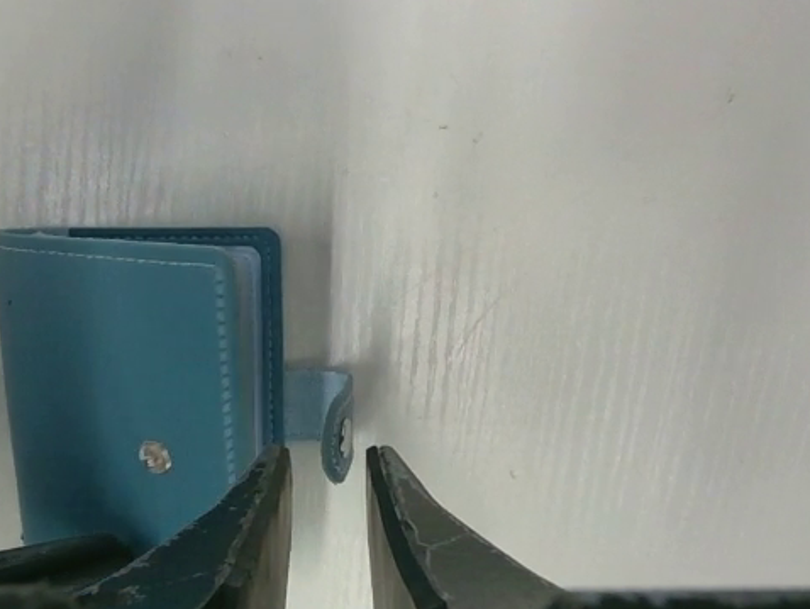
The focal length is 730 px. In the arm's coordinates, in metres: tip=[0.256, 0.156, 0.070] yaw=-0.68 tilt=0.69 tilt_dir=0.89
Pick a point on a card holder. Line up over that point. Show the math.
Card holder: pixel (155, 392)
Going straight down, the gripper lands at: (327, 398)
Error right in the picture ≈ -0.040 m
Error up in the picture ≈ 0.009 m
Picture right, in the arm's axes = (cos(yaw), sin(yaw)) = (cos(-0.68), sin(-0.68)) = (0.778, -0.629)
Picture up, in the arm's axes = (-sin(yaw), cos(yaw)) = (0.629, 0.778)
Move = error right × picture right + error up × picture up = -0.040 × (0.778, -0.629) + 0.009 × (0.629, 0.778) = (-0.025, 0.032) m
New position = tip + move = (0.256, 0.156) + (-0.025, 0.032) = (0.231, 0.188) m
Length of the move = √((-0.025)² + 0.032²) = 0.041 m
Lined up before moving (within 0.02 m)? 0.041 ≥ 0.02, so no
